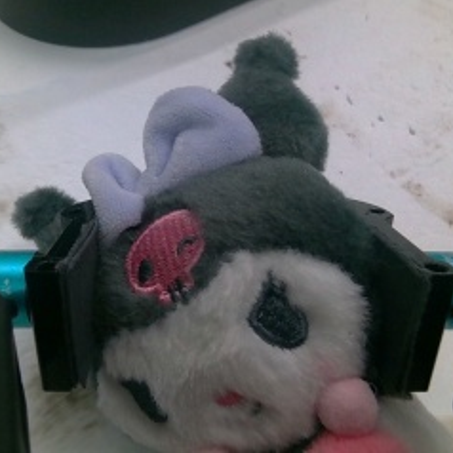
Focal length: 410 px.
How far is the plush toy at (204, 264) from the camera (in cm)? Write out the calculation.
True size ≈ 5.7 cm
Edges: (97, 283), (369, 237)
Apparent size = sqrt((369 - 97)^2 + (283 - 237)^2) = 276 px
Distance from the camera = focal length * true size / apparent size = 410 * 5.7 / 276 = 8.5 cm
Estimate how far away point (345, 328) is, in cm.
7.9
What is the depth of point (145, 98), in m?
0.19
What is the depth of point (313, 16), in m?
0.23
